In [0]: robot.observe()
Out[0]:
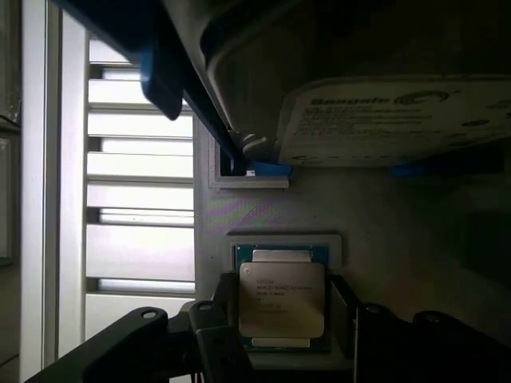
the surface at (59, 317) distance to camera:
7.0 inches
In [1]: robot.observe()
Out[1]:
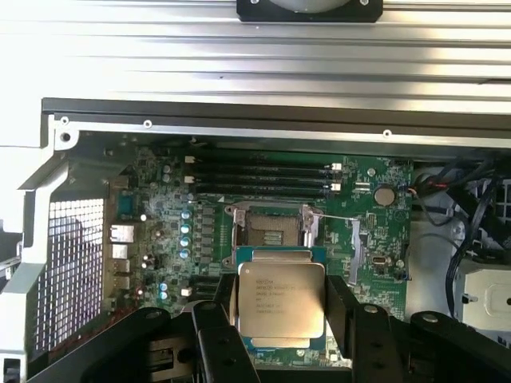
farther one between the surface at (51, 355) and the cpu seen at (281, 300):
the surface at (51, 355)
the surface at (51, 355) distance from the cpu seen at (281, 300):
7.3 inches
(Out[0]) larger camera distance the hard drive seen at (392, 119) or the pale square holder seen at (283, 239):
the pale square holder
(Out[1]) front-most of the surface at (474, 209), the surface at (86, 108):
the surface at (86, 108)
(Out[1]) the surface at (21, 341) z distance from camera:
7.4 inches
